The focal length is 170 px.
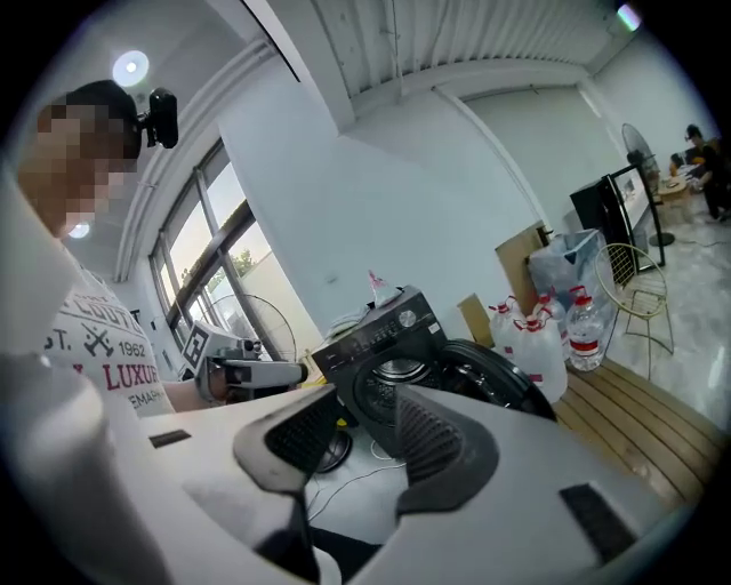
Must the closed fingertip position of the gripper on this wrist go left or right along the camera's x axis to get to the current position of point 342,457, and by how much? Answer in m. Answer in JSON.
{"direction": "left", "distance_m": 0.168}

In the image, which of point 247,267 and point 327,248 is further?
point 247,267

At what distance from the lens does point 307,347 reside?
1960mm

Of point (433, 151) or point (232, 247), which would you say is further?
point (232, 247)

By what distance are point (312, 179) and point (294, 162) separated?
0.315 meters

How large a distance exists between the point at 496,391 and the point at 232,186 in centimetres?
322.2

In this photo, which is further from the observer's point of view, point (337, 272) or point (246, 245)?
point (246, 245)

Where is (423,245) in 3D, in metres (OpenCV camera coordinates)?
(0.461, -0.427, 1.325)

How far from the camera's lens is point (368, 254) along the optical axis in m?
1.398

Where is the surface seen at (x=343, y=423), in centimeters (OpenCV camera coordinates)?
(-20.7, 113.4, 135.6)

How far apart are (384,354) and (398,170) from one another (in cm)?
144.1

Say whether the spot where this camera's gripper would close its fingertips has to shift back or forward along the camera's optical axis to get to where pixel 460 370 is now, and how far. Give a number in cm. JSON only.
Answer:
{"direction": "forward", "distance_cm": 33.3}

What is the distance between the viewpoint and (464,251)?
1.282m

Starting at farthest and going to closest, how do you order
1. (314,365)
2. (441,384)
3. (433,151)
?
(314,365), (433,151), (441,384)

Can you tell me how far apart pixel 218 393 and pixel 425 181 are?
66.44 inches

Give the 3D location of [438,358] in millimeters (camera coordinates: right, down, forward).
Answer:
(307, 258, 686)

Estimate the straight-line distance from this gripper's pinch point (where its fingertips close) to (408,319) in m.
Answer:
0.584

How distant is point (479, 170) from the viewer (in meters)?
1.151

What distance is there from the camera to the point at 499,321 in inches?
38.26

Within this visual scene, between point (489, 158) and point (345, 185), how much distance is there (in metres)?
1.351

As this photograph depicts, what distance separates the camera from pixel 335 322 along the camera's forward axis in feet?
3.059

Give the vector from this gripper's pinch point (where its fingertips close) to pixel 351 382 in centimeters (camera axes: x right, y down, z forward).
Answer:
(-6.3, 34.1, 65.3)

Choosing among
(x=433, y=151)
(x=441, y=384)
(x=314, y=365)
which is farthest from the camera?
(x=314, y=365)

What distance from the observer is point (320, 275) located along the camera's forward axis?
4.869 ft

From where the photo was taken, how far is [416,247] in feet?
4.381

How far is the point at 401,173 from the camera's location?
1.257m

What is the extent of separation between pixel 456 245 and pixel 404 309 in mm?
970
